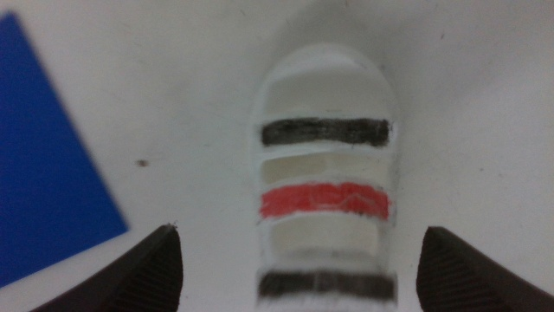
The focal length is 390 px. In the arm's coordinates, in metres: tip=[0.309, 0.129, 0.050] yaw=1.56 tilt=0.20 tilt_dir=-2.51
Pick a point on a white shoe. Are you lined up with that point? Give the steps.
White shoe: at (325, 165)
Going straight down, the gripper lands at: (302, 239)
Offset right in the picture ≈ 0.007 m
Offset up in the picture ≈ 0.023 m
Picture right, in the arm's axes = (cos(yaw), sin(yaw)) = (cos(1.56), sin(1.56)) = (0.011, 1.000)
Picture up, in the arm's axes = (-sin(yaw), cos(yaw)) = (-1.000, 0.011)
Move = offset right * picture right + offset up * picture up = 0.007 * (0.011, 1.000) + 0.023 * (-1.000, 0.011) = (-0.023, 0.007) m
Goal = tip + move = (0.309, 0.129) + (-0.023, 0.007) = (0.286, 0.136) m
Length of the move = sqrt((-0.023)^2 + 0.007^2) = 0.024 m
Lined up (within 0.02 m)? 0.024 >= 0.02, so no
